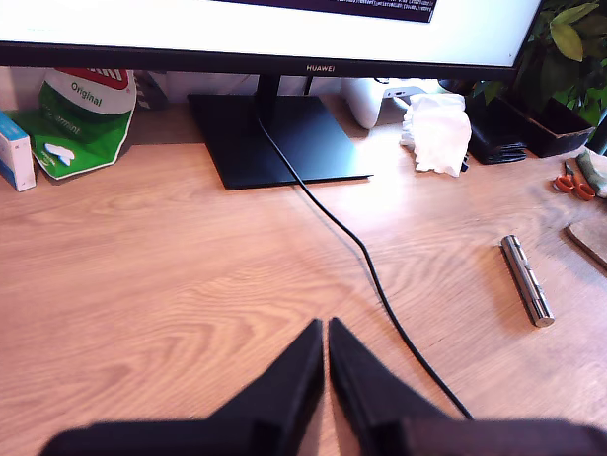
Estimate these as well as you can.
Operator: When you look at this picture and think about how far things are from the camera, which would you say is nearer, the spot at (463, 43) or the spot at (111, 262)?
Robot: spot at (111, 262)
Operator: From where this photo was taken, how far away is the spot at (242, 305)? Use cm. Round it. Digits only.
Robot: 36
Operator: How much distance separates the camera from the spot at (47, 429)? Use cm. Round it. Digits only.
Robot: 27
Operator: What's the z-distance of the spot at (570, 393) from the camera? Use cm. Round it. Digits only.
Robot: 37
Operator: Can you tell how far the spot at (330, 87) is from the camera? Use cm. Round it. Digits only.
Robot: 67
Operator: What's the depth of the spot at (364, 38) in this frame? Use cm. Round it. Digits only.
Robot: 45
